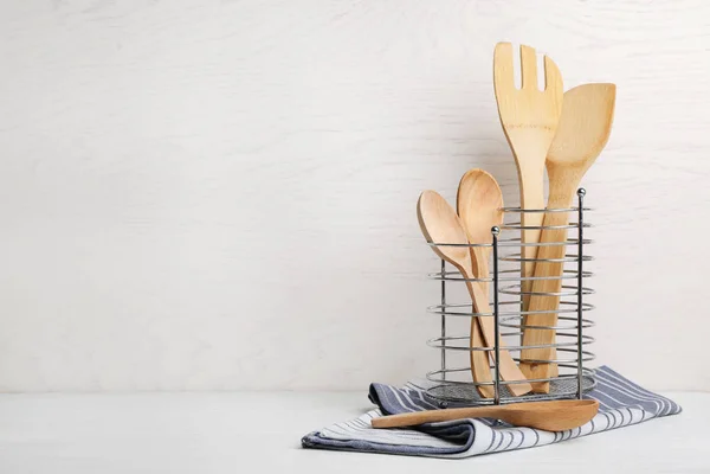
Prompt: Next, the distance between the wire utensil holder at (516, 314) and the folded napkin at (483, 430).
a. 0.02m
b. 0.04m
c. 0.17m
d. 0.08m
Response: c. 0.17m

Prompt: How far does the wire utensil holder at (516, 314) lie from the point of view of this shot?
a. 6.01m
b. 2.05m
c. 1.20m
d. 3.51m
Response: c. 1.20m

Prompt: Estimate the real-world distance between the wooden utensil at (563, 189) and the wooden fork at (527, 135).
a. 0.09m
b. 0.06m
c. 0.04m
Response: b. 0.06m

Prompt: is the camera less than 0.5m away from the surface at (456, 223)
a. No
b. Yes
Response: a. No

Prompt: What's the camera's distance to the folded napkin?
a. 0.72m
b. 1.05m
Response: b. 1.05m

